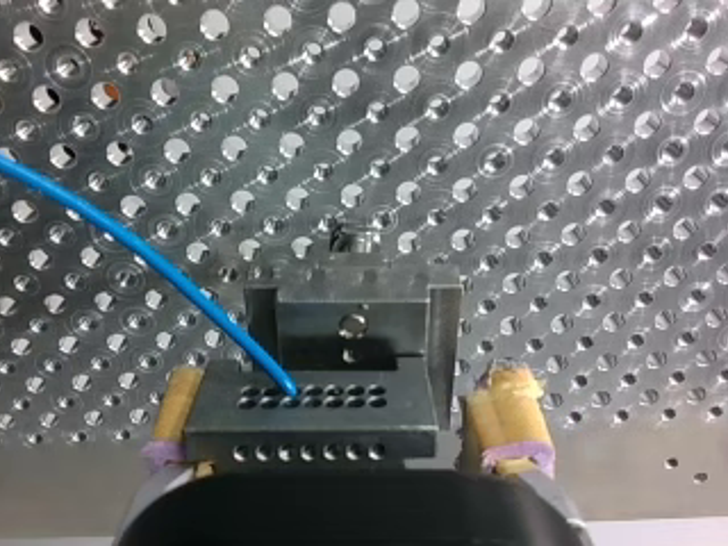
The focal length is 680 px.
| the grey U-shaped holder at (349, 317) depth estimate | 120 millimeters |
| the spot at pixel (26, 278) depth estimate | 262 millimeters |
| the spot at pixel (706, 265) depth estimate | 262 millimeters |
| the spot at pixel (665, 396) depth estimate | 294 millimeters |
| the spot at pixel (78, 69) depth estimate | 223 millimeters |
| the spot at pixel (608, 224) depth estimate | 253 millimeters |
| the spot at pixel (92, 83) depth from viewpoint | 225 millimeters |
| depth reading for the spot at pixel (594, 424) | 302 millimeters |
